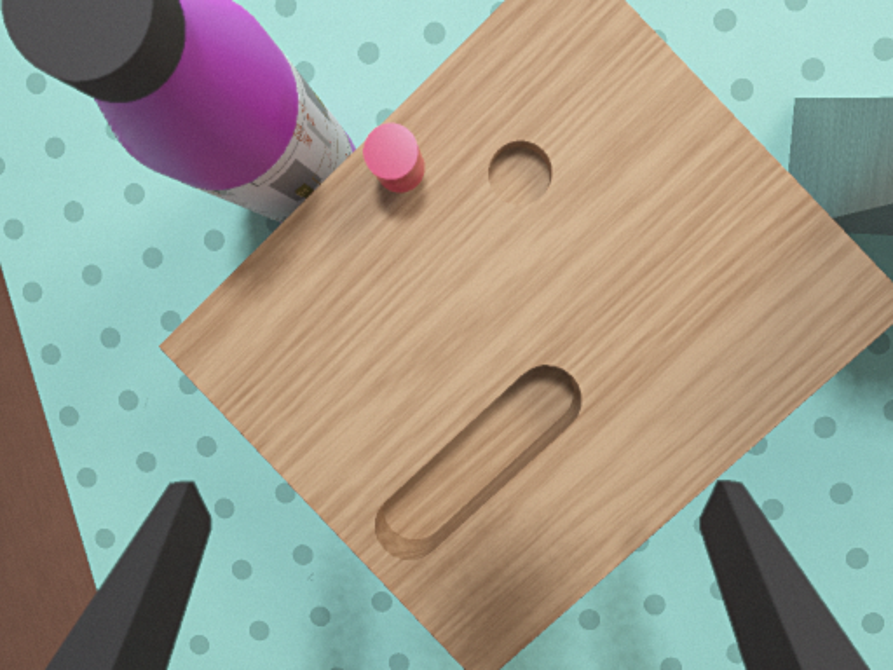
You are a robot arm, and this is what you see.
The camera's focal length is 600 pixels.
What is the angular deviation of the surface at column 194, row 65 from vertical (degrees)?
22 deg
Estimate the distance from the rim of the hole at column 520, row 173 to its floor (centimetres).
0.8 centimetres
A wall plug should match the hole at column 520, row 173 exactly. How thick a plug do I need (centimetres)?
2.1 centimetres
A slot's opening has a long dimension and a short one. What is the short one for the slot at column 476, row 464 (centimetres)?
2.3 centimetres
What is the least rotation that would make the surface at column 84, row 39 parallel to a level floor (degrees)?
0 deg
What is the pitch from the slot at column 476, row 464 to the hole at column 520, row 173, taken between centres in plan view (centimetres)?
9.8 centimetres
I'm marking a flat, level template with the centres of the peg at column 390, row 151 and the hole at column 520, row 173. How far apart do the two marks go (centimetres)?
4.0 centimetres
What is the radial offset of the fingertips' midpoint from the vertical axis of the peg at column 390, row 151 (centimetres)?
8.6 centimetres
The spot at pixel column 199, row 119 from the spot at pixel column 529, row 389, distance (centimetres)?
13.7 centimetres
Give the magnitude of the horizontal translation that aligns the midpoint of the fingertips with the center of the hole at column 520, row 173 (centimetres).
8.3 centimetres
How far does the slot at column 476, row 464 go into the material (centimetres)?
1.8 centimetres
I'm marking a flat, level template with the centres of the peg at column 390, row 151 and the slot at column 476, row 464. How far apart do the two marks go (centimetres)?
10.2 centimetres
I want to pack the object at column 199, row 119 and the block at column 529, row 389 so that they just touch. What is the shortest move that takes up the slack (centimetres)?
0.4 centimetres
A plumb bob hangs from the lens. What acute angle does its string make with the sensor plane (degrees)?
86 deg
